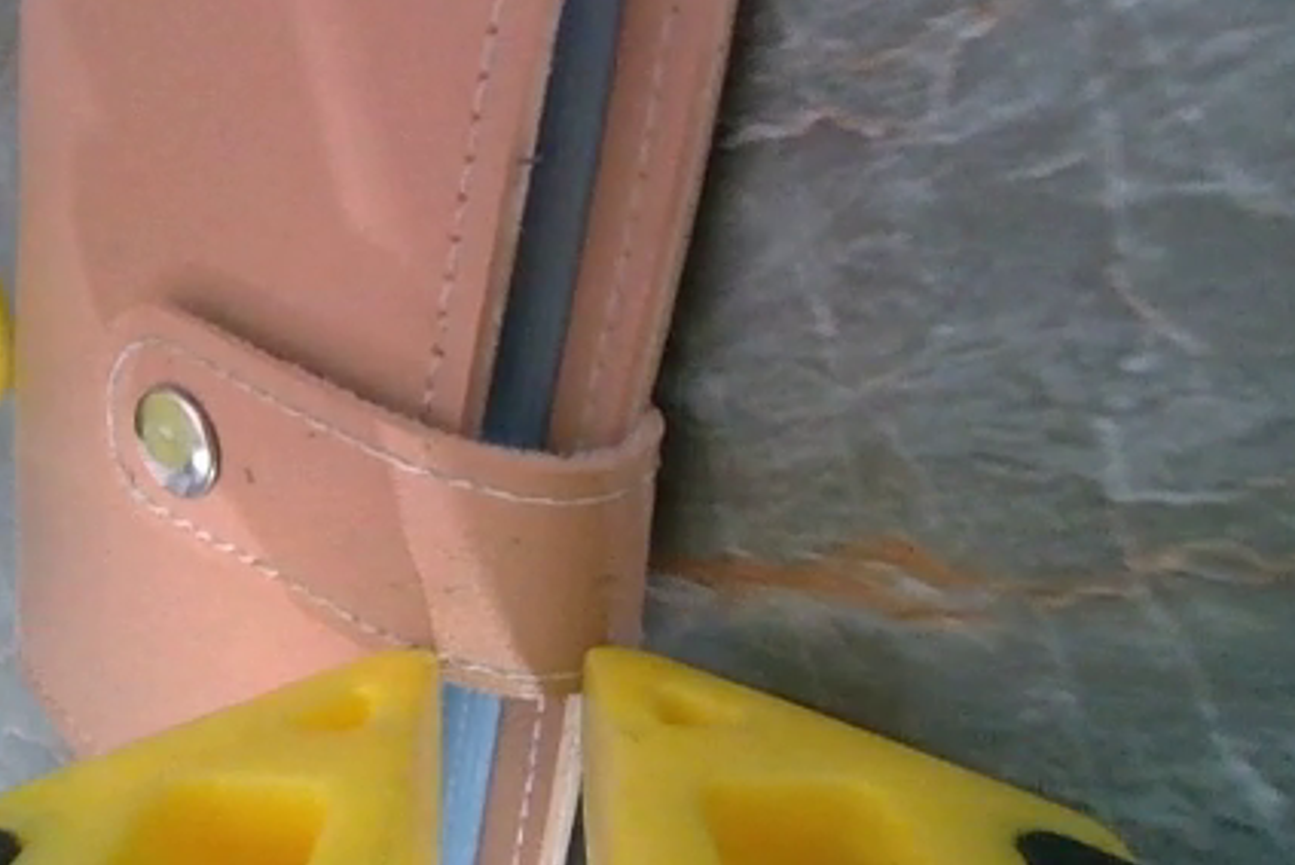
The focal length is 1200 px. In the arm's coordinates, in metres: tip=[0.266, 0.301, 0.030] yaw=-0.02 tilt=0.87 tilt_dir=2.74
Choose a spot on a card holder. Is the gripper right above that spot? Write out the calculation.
Card holder: pixel (285, 206)
Where the gripper would land: (515, 705)
Gap right in the image ≈ -0.018 m
Gap up in the image ≈ 0.039 m
Image right, in the arm's axes = (cos(yaw), sin(yaw)) = (cos(-0.02), sin(-0.02)) = (1.000, -0.020)
Image up, in the arm's axes = (-sin(yaw), cos(yaw)) = (0.020, 1.000)
Move = gap right × image right + gap up × image up = -0.018 × (1.000, -0.020) + 0.039 × (0.020, 1.000) = (-0.017, 0.039) m
Target = tip + move = (0.266, 0.301) + (-0.017, 0.039) = (0.249, 0.340) m
Length of the move = √((-0.017)² + 0.039²) = 0.043 m
Lined up (within 0.02 m)? 0.043 ≥ 0.02, so no
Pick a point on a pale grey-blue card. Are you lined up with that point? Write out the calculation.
Pale grey-blue card: pixel (569, 114)
Where the gripper would land: (515, 705)
Gap right in the image ≈ 0.005 m
Gap up in the image ≈ 0.046 m
Image right, in the arm's axes = (cos(yaw), sin(yaw)) = (cos(-0.02), sin(-0.02)) = (1.000, -0.020)
Image up, in the arm's axes = (-sin(yaw), cos(yaw)) = (0.020, 1.000)
Move = gap right × image right + gap up × image up = 0.005 × (1.000, -0.020) + 0.046 × (0.020, 1.000) = (0.006, 0.046) m
Target = tip + move = (0.266, 0.301) + (0.006, 0.046) = (0.272, 0.347) m
Length of the move = √(0.006² + 0.046²) = 0.046 m
Lined up (within 0.02 m)? 0.046 ≥ 0.02, so no
